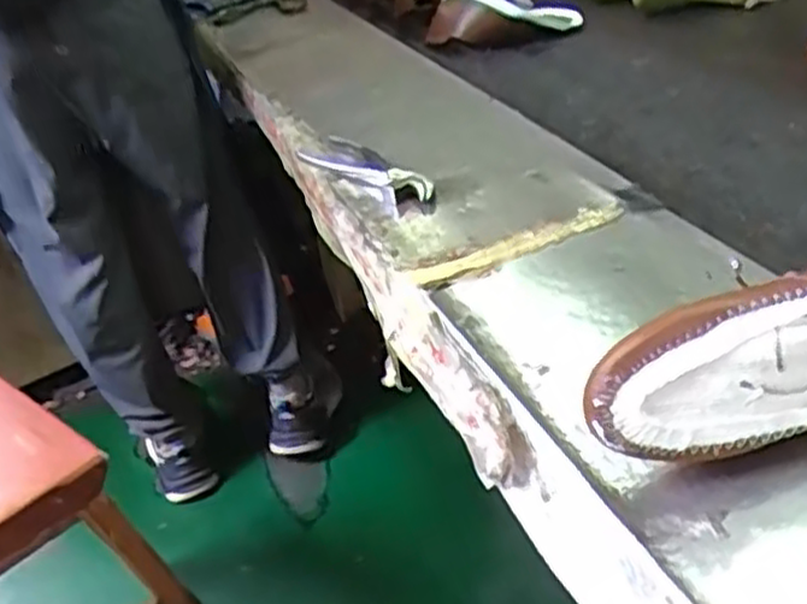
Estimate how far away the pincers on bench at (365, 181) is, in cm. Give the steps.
Opposite edges: (301, 150), (428, 211)
Actual size ≈ 13.9 cm
Size in the image = √((428 - 301)² + (211 - 150)²) = 141 px
Focal length ≈ 850 px
Distance = focal length · actual size / size in the image = 850 · 13.9 / 141 = 83.8 cm
